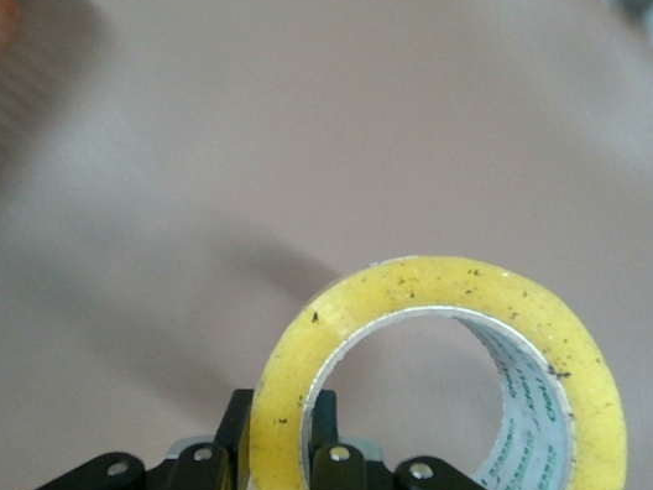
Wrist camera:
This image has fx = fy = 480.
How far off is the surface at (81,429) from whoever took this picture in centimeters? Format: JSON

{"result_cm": 27.9}

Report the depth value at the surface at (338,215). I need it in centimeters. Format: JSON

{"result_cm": 31.5}

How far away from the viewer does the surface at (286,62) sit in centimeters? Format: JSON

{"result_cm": 32.6}

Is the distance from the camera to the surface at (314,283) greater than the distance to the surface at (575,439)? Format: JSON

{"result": true}

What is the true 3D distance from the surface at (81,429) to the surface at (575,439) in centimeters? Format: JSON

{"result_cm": 26.6}

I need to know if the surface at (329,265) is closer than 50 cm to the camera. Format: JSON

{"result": true}

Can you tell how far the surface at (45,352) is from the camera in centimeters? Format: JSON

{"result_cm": 28.3}

